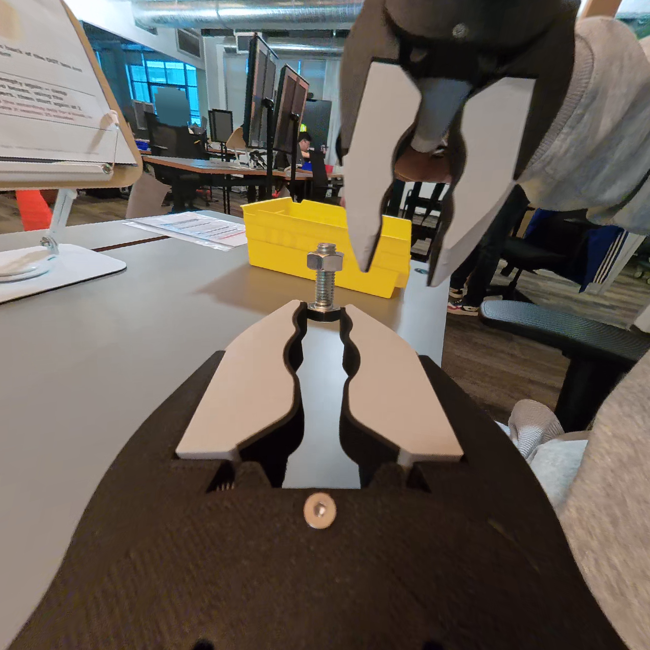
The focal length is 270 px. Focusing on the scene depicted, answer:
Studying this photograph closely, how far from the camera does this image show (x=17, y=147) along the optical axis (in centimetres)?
28.5

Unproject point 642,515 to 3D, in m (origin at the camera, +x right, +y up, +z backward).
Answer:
(0.179, -0.107, -0.154)

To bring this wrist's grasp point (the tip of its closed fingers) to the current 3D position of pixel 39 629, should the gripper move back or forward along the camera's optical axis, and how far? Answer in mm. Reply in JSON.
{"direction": "back", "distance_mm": 104}

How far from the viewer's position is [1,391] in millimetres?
215

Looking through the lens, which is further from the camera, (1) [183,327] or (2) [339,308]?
(1) [183,327]

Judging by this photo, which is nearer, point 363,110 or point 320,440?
point 363,110

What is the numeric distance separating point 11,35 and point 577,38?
1.726 feet

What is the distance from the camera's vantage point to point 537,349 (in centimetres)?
186.6

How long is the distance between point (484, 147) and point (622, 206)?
0.842 feet

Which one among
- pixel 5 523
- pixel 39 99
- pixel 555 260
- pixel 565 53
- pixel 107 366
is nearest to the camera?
pixel 565 53

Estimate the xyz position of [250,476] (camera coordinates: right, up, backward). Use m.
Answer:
(-0.016, -0.033, -0.058)

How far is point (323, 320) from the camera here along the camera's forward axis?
0.133m

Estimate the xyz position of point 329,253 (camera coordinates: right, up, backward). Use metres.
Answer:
(0.002, 0.033, -0.125)

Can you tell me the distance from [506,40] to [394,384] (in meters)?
0.148

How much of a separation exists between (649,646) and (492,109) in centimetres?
24.6

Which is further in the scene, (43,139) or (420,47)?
(43,139)

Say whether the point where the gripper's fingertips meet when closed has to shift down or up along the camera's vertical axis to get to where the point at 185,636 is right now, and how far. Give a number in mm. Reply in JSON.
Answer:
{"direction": "down", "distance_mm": 52}

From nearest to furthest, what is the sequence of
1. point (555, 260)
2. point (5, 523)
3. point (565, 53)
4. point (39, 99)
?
1. point (565, 53)
2. point (5, 523)
3. point (39, 99)
4. point (555, 260)

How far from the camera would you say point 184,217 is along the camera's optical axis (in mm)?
752

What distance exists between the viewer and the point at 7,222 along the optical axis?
2.519 metres

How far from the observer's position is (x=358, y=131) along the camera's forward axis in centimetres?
12.7

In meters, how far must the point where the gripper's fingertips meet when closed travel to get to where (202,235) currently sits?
0.594

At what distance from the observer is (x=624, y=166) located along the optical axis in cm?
22.6

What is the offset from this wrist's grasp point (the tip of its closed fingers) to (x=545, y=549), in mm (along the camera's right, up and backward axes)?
(41, -49, 96)

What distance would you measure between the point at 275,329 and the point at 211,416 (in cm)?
4.2

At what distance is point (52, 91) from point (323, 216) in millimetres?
434

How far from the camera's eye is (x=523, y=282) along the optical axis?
307.2 cm
